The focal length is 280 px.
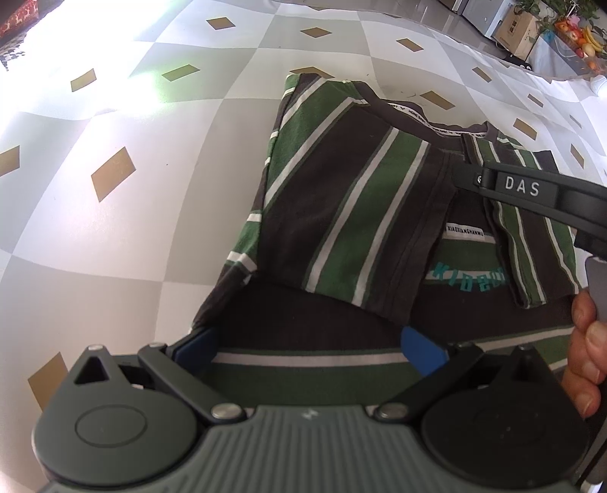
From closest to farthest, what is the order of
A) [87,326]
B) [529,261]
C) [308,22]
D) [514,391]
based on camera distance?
[514,391] → [87,326] → [529,261] → [308,22]

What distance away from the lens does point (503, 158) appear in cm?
23.2

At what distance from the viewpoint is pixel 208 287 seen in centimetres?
16.7

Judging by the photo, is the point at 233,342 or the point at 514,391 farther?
the point at 233,342

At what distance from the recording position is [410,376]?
0.511 ft

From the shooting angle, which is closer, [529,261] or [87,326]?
[87,326]

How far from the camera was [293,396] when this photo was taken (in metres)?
0.144

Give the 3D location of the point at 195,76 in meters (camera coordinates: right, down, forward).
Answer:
(-0.143, -0.231, 0.276)

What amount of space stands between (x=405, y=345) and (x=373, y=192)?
0.113 m

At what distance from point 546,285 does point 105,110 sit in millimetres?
504

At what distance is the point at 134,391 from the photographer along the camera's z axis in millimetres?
61

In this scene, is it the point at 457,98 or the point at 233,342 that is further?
the point at 457,98

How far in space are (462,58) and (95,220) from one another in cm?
67.5

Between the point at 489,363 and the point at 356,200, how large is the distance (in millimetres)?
141

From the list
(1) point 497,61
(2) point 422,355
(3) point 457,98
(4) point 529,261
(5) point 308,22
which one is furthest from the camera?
(1) point 497,61

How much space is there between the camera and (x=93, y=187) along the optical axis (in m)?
0.191

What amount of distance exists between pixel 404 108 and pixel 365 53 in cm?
21.2

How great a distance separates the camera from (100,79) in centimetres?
25.5

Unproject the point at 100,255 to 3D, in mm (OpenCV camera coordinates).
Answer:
(-156, -5, 169)

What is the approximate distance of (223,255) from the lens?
0.577ft

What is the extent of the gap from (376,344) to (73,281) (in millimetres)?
222

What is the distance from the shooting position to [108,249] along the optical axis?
171mm

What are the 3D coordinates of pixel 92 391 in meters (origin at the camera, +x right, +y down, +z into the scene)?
(-0.061, 0.036, 0.055)
